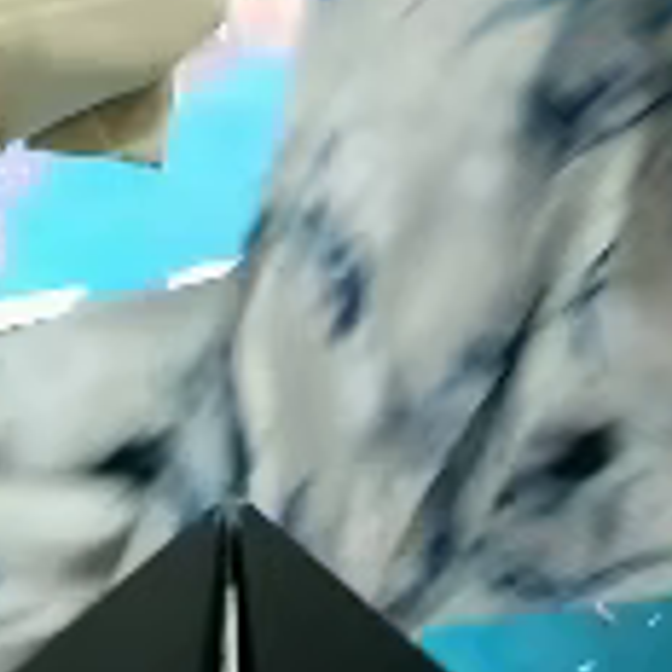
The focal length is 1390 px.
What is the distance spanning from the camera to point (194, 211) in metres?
0.636

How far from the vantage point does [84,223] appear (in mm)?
616

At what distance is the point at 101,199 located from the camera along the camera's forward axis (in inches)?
24.54

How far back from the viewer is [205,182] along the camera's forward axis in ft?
2.116

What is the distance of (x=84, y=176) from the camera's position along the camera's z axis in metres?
0.626

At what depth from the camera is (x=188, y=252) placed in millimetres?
627

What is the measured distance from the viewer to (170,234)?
0.628 metres

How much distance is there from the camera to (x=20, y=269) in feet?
1.956

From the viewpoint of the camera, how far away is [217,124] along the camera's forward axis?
2.170 ft
